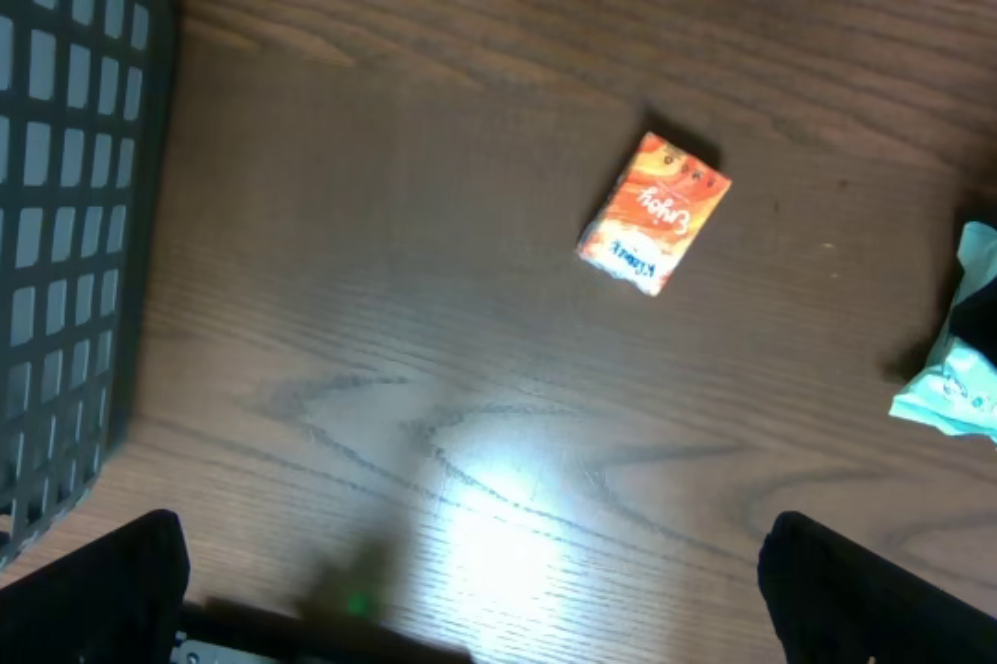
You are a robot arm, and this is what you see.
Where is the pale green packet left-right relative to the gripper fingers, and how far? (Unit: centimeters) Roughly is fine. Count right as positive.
27
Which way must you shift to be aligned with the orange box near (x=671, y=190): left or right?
right
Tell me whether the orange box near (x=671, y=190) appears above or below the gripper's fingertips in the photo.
above
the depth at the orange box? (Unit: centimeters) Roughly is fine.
31
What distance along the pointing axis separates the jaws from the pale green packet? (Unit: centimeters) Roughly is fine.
21
